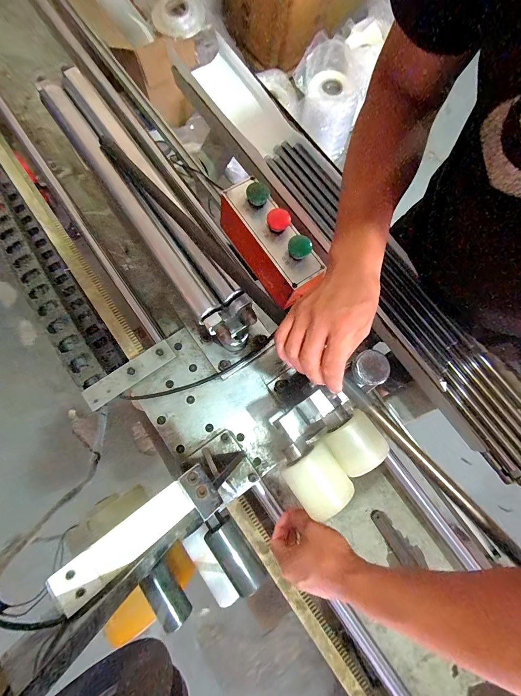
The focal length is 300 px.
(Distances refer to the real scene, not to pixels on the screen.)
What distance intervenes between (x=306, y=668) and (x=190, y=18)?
242.6 centimetres

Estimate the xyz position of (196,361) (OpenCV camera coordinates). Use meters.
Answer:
(-0.117, 0.024, 0.546)

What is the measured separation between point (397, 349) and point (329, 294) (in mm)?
348

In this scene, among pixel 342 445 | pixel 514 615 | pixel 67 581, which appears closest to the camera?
pixel 67 581

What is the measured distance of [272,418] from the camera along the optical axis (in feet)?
1.769

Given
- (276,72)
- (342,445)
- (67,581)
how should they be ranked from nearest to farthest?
(67,581)
(342,445)
(276,72)

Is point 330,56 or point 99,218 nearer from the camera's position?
point 99,218

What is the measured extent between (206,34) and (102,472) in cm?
164.5

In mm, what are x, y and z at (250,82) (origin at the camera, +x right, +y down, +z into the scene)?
(-20, -530, 601)

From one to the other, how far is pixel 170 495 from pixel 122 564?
58 mm

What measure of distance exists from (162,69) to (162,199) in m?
1.121

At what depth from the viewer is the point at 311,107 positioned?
133.4cm

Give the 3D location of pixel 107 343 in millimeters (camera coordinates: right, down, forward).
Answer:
(-425, -12, 837)

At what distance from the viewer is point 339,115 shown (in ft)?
4.237

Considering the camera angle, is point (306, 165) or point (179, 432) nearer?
point (179, 432)

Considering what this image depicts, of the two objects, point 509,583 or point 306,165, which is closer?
point 509,583

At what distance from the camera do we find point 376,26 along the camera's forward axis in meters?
1.235

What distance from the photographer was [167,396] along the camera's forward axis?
0.529m

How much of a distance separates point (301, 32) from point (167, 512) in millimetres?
1987

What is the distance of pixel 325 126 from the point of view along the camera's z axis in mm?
1327

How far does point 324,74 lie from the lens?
126.8cm

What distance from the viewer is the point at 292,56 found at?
1474 millimetres

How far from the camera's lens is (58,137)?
76.5 centimetres
